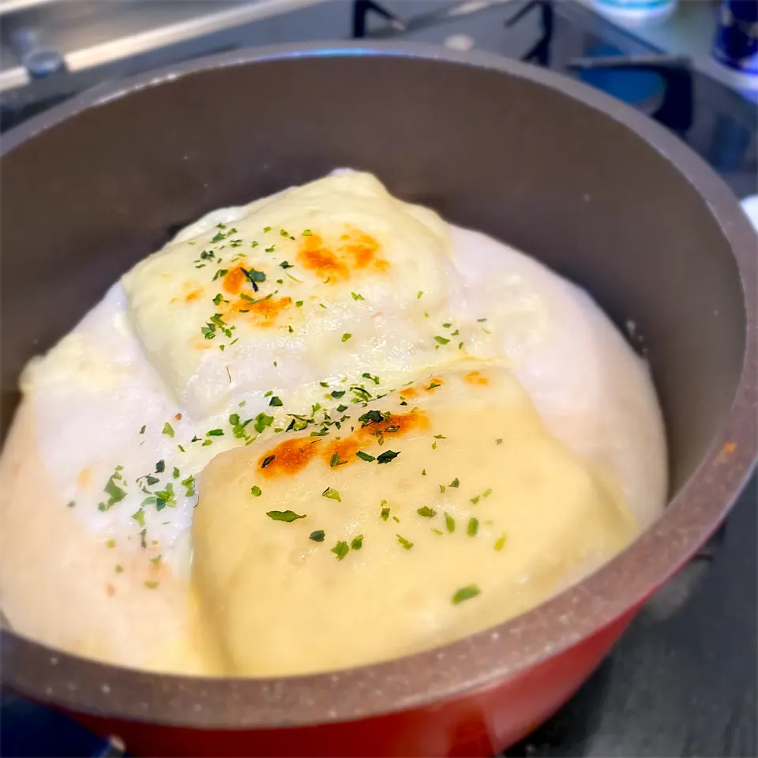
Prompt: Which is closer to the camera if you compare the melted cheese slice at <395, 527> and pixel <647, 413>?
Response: The melted cheese slice at <395, 527>

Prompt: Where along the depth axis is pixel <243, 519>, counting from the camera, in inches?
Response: 10 in

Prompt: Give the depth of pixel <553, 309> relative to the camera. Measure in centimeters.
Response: 33 cm

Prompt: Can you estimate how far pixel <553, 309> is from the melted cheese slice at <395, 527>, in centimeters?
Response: 10 cm

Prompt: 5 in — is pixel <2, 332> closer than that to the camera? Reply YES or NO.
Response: NO

